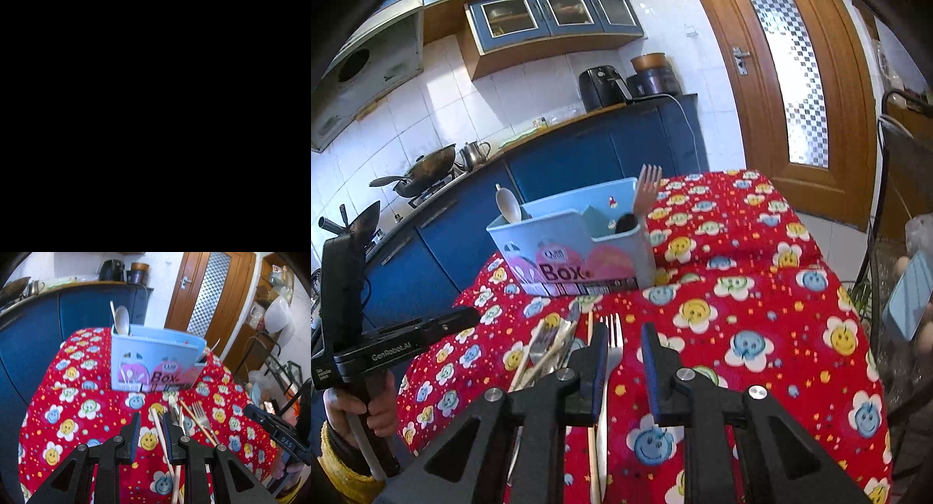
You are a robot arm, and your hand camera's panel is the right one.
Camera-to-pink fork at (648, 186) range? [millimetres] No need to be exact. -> 210 mm, roughly.
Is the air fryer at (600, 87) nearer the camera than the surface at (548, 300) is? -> No.
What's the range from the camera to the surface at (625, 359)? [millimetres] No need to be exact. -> About 194 mm.
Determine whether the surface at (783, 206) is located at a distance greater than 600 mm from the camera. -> No.
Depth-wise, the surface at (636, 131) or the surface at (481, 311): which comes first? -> Should be the surface at (481, 311).
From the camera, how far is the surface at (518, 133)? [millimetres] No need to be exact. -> That's 1081 mm.
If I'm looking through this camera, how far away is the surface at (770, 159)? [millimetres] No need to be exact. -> It's about 1115 mm away.
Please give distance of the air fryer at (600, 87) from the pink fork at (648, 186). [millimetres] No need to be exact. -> Looks like 1193 mm.
